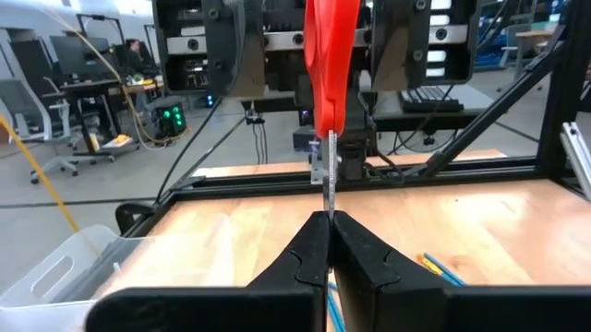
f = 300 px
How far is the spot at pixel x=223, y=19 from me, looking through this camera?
15 cm.
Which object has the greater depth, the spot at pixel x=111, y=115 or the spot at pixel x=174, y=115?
The spot at pixel x=174, y=115.
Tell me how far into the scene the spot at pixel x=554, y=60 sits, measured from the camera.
48 cm.
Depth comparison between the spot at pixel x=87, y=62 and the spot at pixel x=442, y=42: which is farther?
The spot at pixel x=87, y=62.
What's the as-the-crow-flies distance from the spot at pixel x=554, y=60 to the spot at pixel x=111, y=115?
444 cm.
